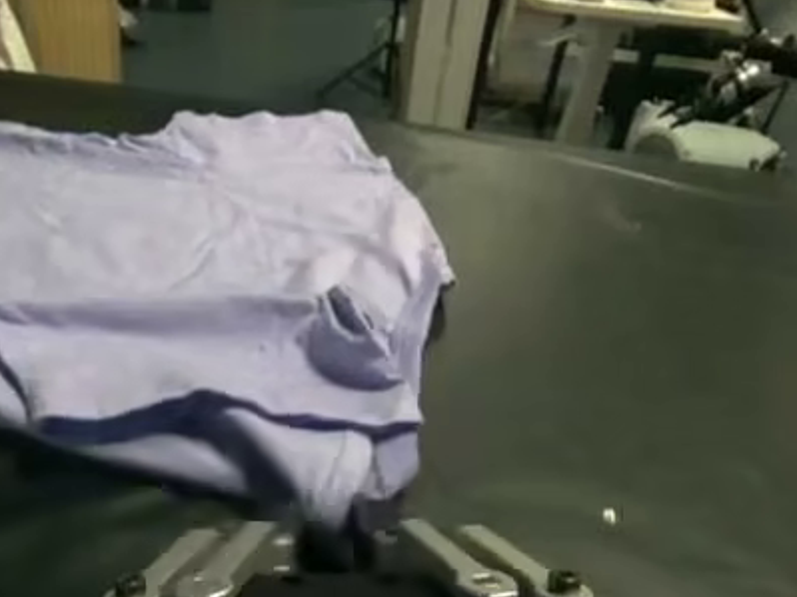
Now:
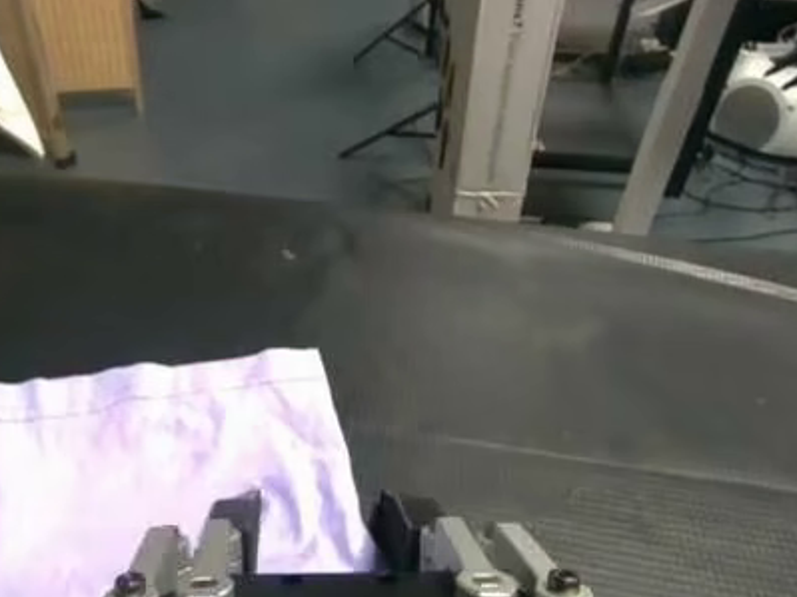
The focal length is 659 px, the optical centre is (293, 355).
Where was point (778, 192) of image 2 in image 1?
hidden
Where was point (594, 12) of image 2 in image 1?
[527, 68]
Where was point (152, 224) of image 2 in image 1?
[188, 108]
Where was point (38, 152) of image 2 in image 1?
hidden
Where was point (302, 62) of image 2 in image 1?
[270, 93]
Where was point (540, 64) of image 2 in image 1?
[465, 77]
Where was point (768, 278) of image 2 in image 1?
[565, 152]
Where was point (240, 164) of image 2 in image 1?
hidden
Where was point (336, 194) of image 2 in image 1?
hidden
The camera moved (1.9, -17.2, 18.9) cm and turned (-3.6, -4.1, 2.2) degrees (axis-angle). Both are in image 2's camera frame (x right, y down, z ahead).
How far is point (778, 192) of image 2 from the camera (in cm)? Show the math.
Same point in image 1: hidden, so can't triangulate
Depth: about 198.7 cm
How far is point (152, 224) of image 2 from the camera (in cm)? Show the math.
Same point in image 1: (188, 108)
Lens distortion: small
Corrected for the turn = (188, 108) rotated by (3.6, 4.1, -2.2) degrees = (223, 66)
Parallax in y = 66 - 224 = -158 px
Pixels from centre = 66 - 355 = -289 px
Depth = (focal length * move down - pixels from centre * move ahead) / parallax = (659 * (-17.2) - (-289) * 18.9) / (-158) = (-11334.8 - (-5462.1)) / (-158) = -5872.7 / (-158) = 37.2 cm
